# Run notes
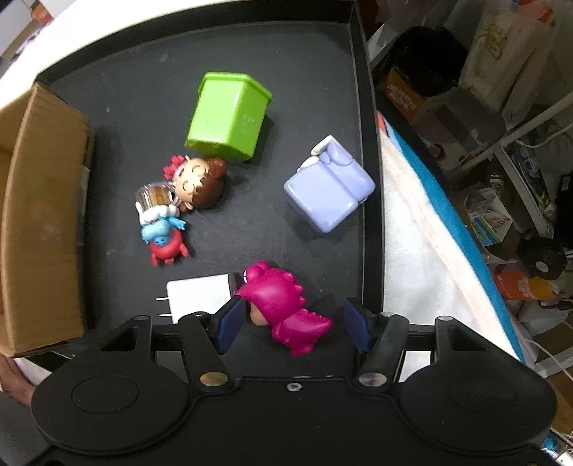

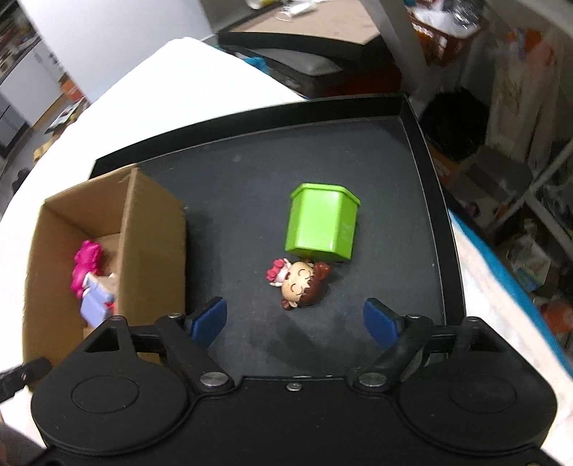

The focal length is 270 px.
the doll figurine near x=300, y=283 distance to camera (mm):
194
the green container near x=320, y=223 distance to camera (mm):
190
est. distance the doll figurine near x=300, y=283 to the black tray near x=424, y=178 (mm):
150
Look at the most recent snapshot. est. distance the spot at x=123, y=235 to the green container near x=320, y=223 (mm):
139
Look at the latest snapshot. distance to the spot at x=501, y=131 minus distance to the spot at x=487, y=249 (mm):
148
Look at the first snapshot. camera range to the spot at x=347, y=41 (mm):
200
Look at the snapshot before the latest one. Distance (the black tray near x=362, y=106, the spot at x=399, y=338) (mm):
175
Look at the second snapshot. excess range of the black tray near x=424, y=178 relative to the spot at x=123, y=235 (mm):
65
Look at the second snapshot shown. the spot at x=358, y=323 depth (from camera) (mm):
202
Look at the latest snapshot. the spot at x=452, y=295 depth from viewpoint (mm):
179
